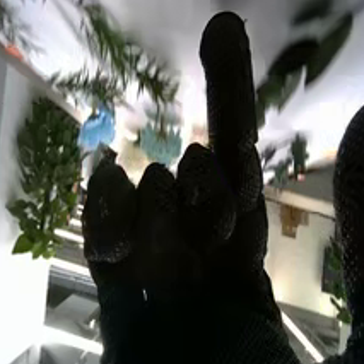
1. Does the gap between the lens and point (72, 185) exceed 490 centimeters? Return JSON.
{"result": false}
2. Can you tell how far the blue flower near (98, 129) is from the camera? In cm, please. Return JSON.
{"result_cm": 22.0}
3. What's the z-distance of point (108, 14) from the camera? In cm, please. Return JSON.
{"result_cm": 10.9}
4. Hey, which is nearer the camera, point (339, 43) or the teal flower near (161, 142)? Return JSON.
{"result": "point (339, 43)"}
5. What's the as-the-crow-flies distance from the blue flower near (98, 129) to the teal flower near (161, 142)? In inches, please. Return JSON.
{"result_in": 2.9}
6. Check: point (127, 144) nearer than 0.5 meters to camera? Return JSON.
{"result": true}
